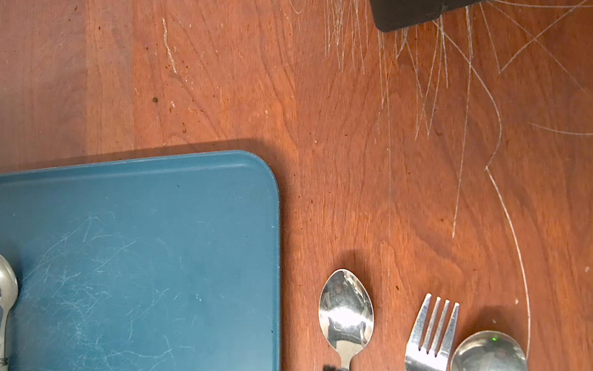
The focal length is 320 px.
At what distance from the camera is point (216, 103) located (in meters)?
0.262

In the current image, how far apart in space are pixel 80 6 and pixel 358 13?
0.922 ft

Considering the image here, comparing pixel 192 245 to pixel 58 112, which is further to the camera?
pixel 58 112

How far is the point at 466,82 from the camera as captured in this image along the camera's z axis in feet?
0.642

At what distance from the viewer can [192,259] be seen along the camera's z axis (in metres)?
0.246

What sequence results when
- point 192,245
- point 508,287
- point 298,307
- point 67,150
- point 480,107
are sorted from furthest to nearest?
1. point 67,150
2. point 192,245
3. point 298,307
4. point 480,107
5. point 508,287

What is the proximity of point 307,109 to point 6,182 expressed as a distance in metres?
0.317

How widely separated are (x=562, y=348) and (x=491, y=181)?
0.298 feet

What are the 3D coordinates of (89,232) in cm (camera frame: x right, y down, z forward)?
(-18.0, 3.9, 28.8)

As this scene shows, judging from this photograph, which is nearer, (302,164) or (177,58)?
(302,164)

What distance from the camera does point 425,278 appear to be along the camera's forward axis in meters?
0.187

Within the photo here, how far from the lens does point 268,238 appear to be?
8.90 inches

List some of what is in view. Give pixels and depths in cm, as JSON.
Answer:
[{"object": "spoon", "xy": [2, 283], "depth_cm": 30.3}, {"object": "blue tray", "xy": [146, 274], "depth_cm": 26.0}]

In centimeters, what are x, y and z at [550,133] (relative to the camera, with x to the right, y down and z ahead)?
(14.5, -2.7, 17.5)

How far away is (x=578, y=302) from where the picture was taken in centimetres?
15.8

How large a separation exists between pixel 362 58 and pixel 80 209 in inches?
10.59

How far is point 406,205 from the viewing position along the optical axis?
0.649ft

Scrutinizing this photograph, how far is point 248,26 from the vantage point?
0.262m
